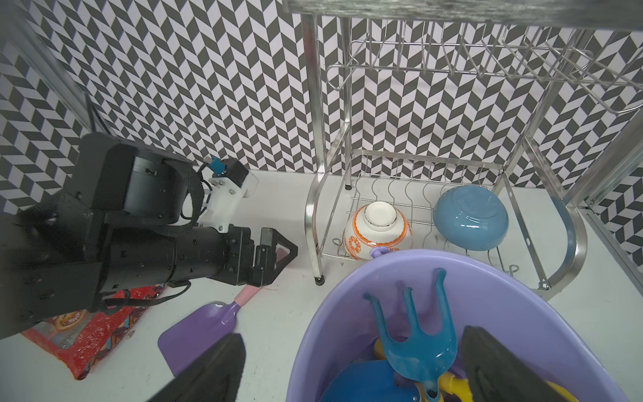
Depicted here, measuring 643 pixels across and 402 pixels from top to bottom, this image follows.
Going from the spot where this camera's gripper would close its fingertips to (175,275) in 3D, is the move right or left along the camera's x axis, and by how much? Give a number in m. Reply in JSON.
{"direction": "left", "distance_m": 0.157}

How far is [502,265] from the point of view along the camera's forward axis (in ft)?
1.27

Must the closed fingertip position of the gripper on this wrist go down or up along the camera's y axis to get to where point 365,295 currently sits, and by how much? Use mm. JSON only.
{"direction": "down", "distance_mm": 22}

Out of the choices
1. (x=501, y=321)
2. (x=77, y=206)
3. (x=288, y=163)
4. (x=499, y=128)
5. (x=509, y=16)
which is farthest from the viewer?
(x=288, y=163)

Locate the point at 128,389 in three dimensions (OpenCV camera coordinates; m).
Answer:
(-0.273, 0.216, 0.291)

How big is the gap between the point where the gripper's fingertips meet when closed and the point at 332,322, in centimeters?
9.0

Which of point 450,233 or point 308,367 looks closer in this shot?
point 308,367

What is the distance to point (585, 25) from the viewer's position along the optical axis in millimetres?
116

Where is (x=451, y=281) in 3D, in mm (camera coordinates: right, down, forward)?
(103, 61, 205)

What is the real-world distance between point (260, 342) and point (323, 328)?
0.21 metres

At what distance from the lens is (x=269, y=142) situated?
21.67 inches

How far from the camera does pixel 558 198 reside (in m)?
0.28

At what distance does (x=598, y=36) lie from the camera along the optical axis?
0.34 meters

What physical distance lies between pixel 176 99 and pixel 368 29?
1.460 feet

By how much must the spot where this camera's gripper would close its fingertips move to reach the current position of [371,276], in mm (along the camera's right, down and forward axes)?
(28, 3, 100)

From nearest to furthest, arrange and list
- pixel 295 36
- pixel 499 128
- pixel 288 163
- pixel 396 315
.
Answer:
pixel 396 315 < pixel 295 36 < pixel 499 128 < pixel 288 163

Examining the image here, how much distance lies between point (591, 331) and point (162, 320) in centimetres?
64.3

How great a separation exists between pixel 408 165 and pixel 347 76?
9.37 inches

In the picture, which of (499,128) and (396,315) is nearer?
(396,315)

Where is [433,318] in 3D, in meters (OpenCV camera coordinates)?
(0.098, 0.104, 0.232)

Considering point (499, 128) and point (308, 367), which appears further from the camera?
point (499, 128)

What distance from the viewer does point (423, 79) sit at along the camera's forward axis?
0.42 meters

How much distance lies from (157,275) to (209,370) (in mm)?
178

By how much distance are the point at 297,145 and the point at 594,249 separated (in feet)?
2.05

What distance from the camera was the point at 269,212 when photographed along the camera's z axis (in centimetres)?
49.6

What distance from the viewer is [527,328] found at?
0.19 meters

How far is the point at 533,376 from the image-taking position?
0.213 ft
